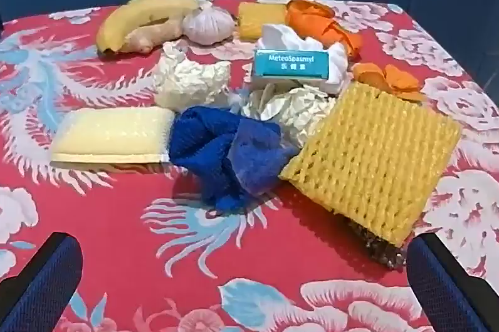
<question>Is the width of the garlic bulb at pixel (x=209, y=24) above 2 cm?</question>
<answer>Yes.</answer>
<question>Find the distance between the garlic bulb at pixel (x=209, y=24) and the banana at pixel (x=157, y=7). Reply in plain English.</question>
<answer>Straight line: 8.3 cm.</answer>
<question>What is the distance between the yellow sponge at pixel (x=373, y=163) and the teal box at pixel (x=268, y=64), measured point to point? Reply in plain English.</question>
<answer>It's about 9.3 cm.</answer>
